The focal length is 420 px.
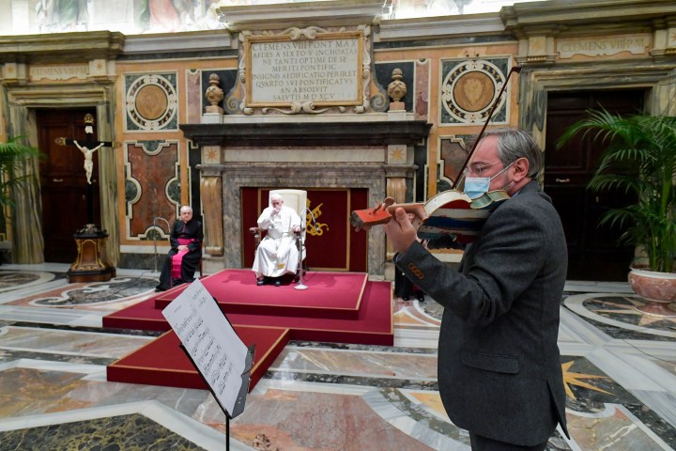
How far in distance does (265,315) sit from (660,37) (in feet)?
21.1

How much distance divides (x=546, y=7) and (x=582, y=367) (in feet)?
16.1

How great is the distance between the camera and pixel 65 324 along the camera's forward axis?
438 cm

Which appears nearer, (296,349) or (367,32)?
(296,349)

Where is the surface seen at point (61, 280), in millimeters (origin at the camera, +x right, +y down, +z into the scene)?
(-4284, 851, 6500)

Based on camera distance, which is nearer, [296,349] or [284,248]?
[296,349]

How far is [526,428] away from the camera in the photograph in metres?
1.20

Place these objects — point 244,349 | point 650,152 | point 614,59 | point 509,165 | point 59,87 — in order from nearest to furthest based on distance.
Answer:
point 509,165 < point 244,349 < point 650,152 < point 614,59 < point 59,87

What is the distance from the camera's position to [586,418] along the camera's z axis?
2.58 meters

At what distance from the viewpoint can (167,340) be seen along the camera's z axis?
3.62m

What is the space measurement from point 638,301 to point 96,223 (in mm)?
8750

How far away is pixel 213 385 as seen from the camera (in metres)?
1.34

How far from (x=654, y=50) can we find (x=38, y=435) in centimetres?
785

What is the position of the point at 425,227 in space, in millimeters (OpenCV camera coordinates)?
(270, 7, 1292)

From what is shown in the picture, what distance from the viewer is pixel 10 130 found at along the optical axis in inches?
295

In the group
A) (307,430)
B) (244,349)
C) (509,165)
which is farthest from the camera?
(307,430)

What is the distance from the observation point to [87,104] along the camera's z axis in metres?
7.40

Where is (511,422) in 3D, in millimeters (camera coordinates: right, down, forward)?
(498, 566, 1207)

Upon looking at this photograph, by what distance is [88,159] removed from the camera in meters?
6.55

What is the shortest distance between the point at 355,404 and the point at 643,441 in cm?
164

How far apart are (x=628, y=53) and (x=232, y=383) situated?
7.00 meters

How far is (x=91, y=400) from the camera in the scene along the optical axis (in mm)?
2775

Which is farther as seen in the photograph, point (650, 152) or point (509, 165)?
point (650, 152)
